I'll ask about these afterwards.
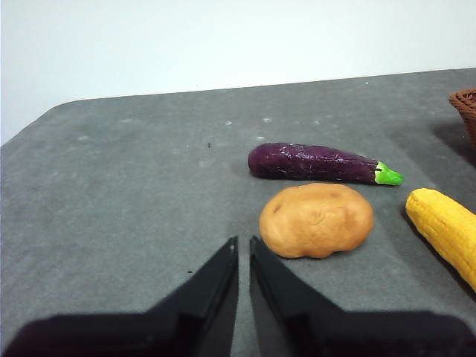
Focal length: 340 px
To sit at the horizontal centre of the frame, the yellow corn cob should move left.
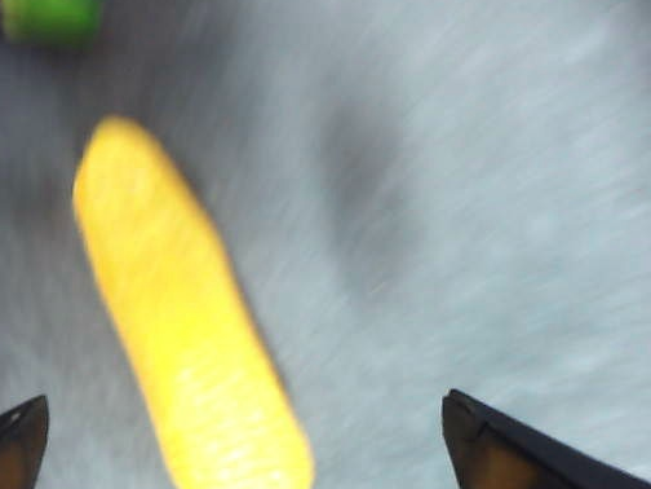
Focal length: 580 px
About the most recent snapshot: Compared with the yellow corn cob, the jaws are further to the right in the image.
